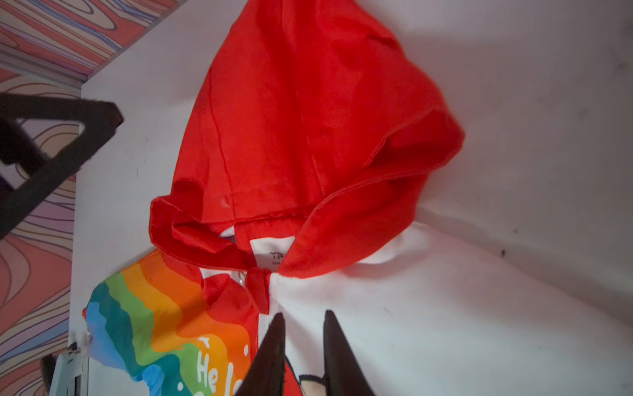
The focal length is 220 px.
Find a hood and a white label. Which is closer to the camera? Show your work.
Hood: at (321, 131), depth ≈ 16.6 cm
White label: at (269, 248), depth ≈ 19.2 cm
Depths: 16.6 < 19.2
Closer: hood
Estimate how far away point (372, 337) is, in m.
0.150
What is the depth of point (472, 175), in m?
0.131
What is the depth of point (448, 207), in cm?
13.6
